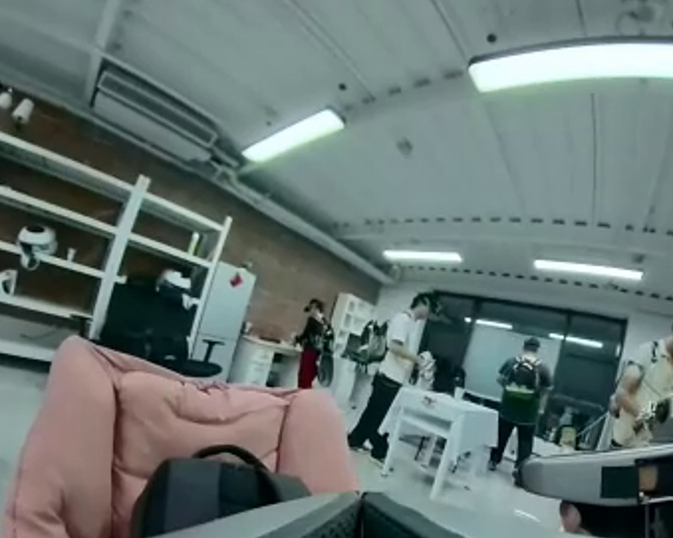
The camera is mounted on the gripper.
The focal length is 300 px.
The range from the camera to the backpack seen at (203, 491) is 32.0 centimeters.
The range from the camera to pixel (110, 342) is 220.5 centimeters.
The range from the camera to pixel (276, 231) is 465.2 centimeters.
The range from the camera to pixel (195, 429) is 51.2 centimeters.
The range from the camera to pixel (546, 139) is 202.9 centimeters.
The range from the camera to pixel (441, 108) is 201.5 centimeters.
